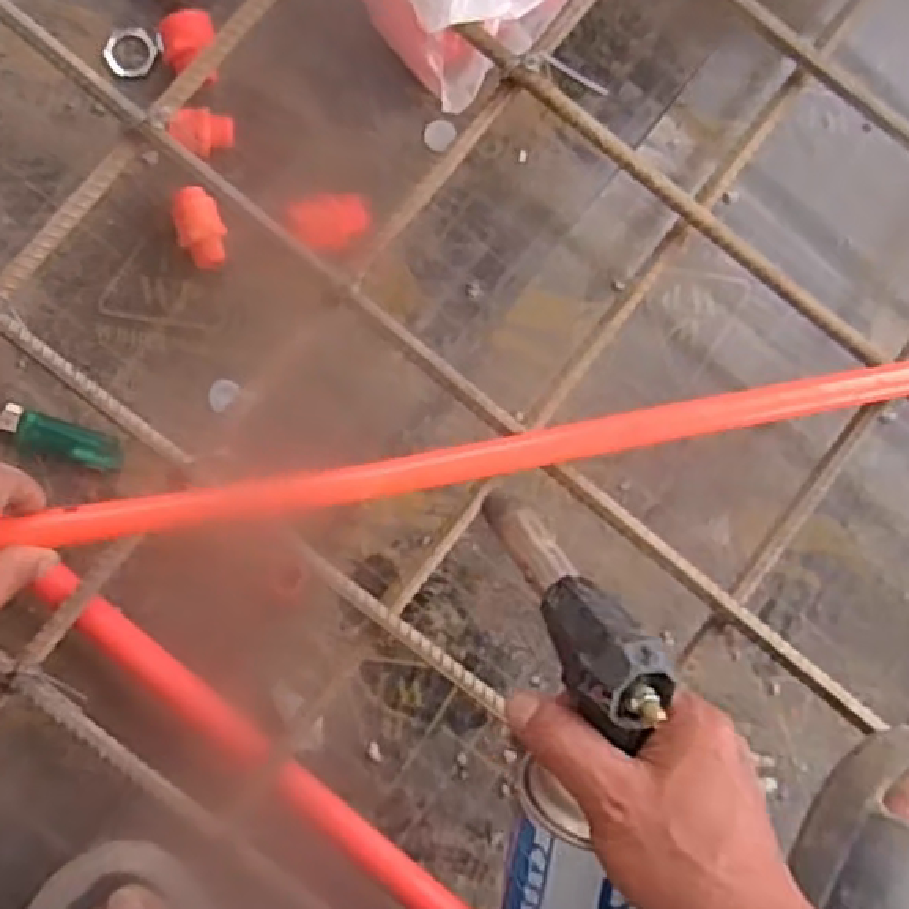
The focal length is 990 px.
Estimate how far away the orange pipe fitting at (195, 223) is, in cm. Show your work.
Edges: (189, 185), (211, 271)
True size ≈ 5.7 cm
Apparent size = √((211 - 189)² + (271 - 185)²) = 89 px
Depth = focal length × true size / apparent size = 990 × 5.7 / 89 = 63.4 cm
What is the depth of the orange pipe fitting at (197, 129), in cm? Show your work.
Edges: (168, 132), (235, 132)
True size ≈ 4.3 cm
Apparent size = 235 - 168 = 67 px
Depth = focal length × true size / apparent size = 990 × 4.3 / 67 = 63.5 cm
